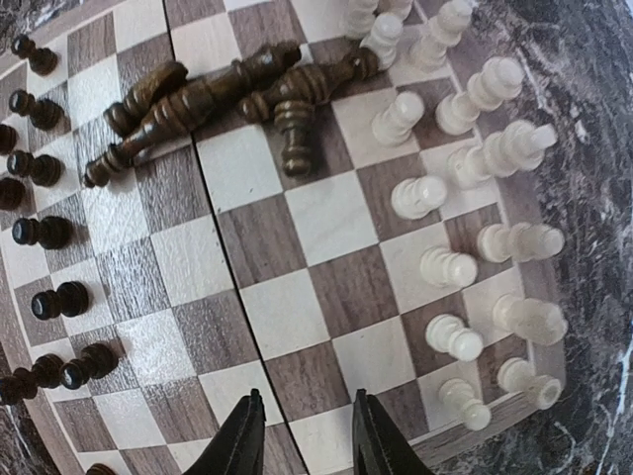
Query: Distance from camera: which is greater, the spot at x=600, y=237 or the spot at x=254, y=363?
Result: The spot at x=600, y=237.
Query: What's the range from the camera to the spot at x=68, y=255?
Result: 128 millimeters.
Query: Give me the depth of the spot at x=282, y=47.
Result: 118 millimeters.
